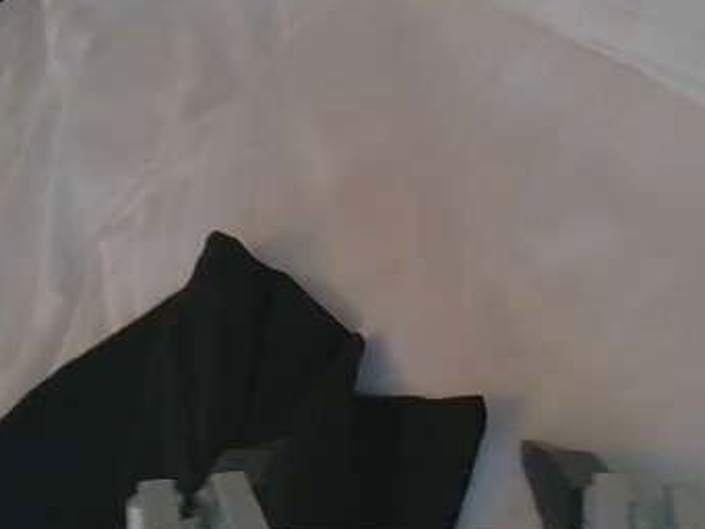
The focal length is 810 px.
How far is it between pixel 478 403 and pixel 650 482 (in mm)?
55

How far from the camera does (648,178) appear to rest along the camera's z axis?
22.7 centimetres

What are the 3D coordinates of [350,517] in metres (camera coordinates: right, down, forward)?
(-0.001, 0.073, 0.230)

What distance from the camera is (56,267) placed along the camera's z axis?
1.709 feet

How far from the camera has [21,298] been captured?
0.53 metres

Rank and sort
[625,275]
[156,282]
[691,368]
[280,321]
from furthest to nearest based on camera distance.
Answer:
[156,282] → [280,321] → [625,275] → [691,368]

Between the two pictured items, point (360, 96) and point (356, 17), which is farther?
point (356, 17)

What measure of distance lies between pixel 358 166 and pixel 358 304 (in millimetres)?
74

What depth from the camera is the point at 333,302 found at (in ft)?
0.98

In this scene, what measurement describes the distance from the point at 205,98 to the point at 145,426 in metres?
0.26

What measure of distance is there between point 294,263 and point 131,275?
0.470ft

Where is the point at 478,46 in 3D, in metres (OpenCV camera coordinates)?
(0.051, -0.088, 0.327)

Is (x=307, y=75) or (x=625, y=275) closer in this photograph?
(x=625, y=275)

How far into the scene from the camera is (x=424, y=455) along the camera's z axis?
0.23 metres

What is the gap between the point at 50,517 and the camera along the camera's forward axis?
0.32 metres

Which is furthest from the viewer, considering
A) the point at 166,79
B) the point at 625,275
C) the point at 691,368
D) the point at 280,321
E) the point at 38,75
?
the point at 38,75

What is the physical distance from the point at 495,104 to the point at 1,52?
93.9 cm

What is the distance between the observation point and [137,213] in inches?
18.76

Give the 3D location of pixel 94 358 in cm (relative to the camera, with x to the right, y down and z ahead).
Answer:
(-11.6, 4.2, 36.5)

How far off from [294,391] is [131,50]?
0.47 meters

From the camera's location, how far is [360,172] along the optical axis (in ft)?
1.10

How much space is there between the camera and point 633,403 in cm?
19.5
